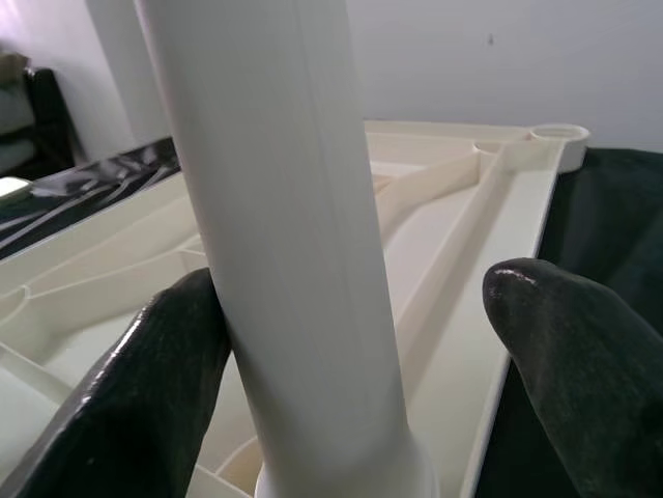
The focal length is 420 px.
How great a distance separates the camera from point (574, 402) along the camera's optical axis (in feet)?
0.221

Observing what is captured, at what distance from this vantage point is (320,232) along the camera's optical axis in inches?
2.90

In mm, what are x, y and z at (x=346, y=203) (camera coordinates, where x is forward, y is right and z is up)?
(76, 3, 7)

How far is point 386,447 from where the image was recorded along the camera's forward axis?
89mm

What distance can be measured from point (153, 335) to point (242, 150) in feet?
0.110

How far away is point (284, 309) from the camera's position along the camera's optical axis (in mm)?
76

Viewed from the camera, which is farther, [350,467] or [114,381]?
[350,467]

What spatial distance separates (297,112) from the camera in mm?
69

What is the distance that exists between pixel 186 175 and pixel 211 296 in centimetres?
2.4

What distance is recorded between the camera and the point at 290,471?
0.284 feet

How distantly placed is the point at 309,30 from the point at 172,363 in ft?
0.188

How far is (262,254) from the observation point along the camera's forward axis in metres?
0.074

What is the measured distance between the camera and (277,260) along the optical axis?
0.074 metres

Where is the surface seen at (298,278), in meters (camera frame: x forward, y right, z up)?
(0.075, -0.006, -0.006)

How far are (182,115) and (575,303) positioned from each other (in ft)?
0.241

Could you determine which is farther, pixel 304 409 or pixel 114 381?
pixel 304 409

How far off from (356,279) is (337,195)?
0.017 m

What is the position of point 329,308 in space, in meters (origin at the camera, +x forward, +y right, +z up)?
(0.077, 0.000, -0.012)

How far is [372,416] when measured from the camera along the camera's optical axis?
0.279 ft
